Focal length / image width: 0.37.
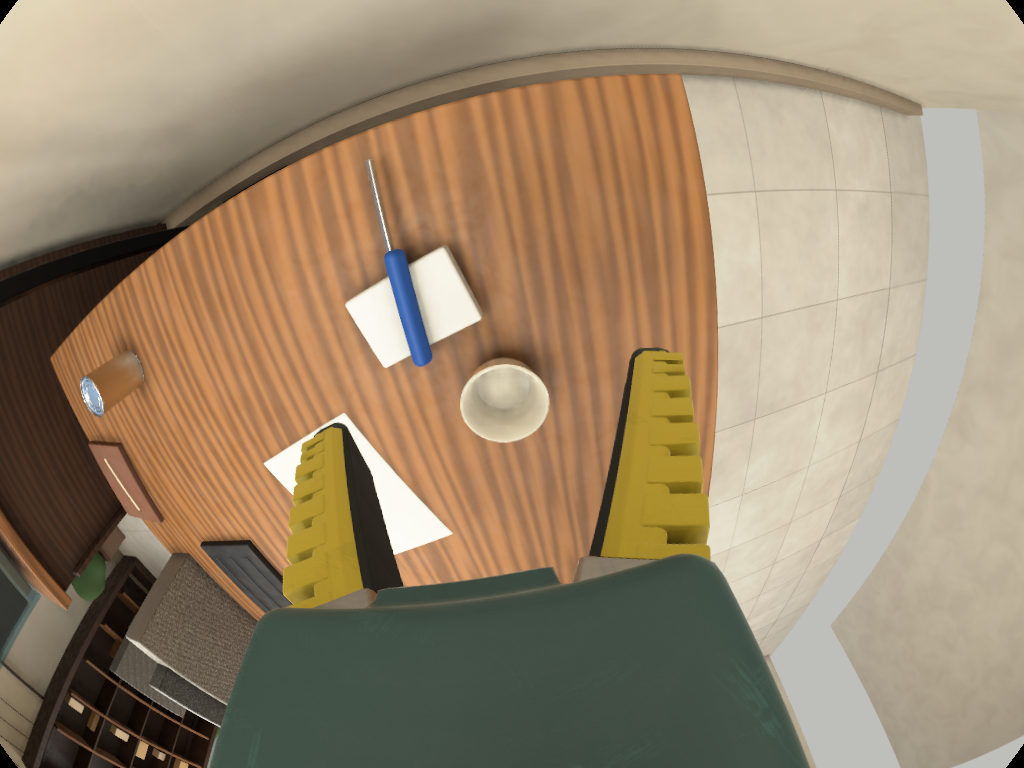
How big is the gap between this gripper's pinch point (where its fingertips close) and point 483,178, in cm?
32.3

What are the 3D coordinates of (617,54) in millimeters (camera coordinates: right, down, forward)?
(303, -946, 761)

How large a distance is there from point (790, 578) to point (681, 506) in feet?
11.947

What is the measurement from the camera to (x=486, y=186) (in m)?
0.366

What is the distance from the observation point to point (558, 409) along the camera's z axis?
492mm

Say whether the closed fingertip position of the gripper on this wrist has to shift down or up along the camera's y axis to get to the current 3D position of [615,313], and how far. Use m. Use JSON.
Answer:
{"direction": "up", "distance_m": 0.098}

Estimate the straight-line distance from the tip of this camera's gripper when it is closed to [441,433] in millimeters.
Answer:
374

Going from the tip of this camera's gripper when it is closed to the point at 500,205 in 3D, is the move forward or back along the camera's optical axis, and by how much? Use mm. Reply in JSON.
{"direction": "forward", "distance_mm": 237}

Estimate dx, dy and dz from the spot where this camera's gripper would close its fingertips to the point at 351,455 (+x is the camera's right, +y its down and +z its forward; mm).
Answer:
(-45, 10, -23)

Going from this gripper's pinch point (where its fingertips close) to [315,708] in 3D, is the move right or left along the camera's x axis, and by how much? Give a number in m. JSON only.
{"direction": "left", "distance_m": 0.018}

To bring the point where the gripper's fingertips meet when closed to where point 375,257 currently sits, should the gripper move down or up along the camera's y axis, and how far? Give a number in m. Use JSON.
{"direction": "up", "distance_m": 0.157}

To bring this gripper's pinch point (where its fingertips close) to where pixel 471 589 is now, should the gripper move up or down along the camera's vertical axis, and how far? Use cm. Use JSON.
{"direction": "down", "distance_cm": 1.9}

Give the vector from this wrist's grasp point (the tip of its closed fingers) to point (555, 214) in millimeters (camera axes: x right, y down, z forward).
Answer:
(56, -199, 244)

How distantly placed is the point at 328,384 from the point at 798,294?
1.677 metres

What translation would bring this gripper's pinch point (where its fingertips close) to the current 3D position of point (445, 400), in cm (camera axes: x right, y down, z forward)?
(-7.7, 0.8, 33.8)

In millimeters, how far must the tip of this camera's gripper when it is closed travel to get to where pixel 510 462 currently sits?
399

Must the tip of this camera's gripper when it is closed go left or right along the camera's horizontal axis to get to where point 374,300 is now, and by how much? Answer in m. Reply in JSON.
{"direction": "left", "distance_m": 0.141}

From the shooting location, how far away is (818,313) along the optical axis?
4.166ft

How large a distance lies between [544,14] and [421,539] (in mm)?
1078

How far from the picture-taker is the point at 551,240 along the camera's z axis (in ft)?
1.300
